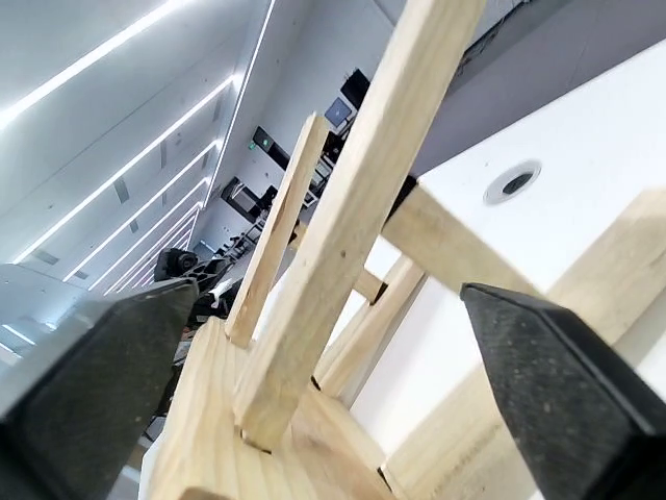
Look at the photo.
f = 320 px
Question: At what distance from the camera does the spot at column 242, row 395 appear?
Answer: The depth is 4.1 inches.

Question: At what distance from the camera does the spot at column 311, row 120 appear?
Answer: The depth is 10.8 inches.

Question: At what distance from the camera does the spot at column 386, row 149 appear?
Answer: The depth is 3.9 inches.

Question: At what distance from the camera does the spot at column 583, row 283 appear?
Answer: The depth is 6.7 inches.

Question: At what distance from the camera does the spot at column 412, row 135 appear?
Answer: The depth is 4.0 inches.

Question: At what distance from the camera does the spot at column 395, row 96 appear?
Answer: The depth is 4.0 inches.

